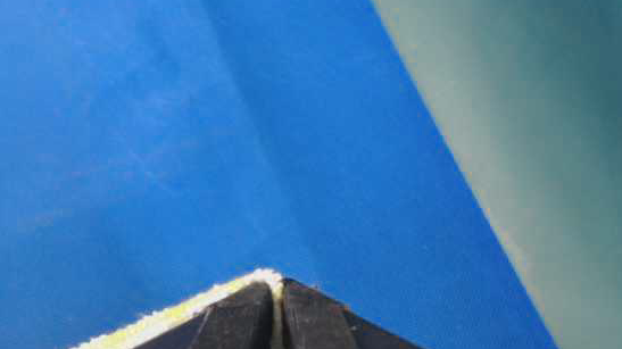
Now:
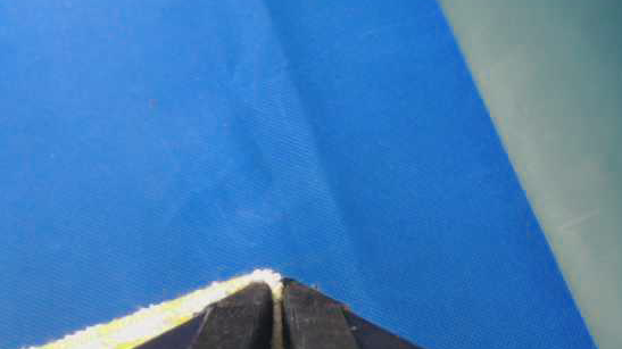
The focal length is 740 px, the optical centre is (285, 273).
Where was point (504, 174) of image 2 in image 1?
[391, 58]
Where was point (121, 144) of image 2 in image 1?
[39, 47]
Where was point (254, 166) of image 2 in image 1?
[162, 60]
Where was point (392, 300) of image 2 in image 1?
[293, 169]
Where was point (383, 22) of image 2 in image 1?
out of view
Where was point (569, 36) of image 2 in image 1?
out of view
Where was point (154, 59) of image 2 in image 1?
out of view
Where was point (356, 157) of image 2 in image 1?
[256, 49]
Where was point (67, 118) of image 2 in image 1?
out of view
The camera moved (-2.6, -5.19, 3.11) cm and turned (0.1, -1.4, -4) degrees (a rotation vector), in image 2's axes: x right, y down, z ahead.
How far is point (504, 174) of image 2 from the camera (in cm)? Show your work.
Same point in image 1: (391, 58)
Lens distortion: small
Without the rotation = (391, 58) rotated by (-0.1, 1.4, 4) degrees = (424, 67)
Disparity in y = 67 - 174 = -107 px
Pixels from centre = 67 - 273 = -206 px
Depth = (focal length · move down - pixels from centre · move ahead) / disparity = (740 · (-5.19) - (-206) · 3.11) / (-107) = (-3840.6 - (-640.66)) / (-107) = -3199.94 / (-107) = 29.9 cm
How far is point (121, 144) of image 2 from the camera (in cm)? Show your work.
Same point in image 1: (39, 47)
Lens distortion: small
Without the rotation = (39, 47) rotated by (-0.1, 1.4, 4) degrees = (75, 34)
Disparity in y = 34 - 144 = -110 px
Pixels from centre = 34 - 273 = -239 px
Depth = (focal length · move down - pixels from centre · move ahead) / disparity = (740 · (-5.19) - (-239) · 3.11) / (-110) = (-3840.6 - (-743.29)) / (-110) = -3097.31 / (-110) = 28.2 cm
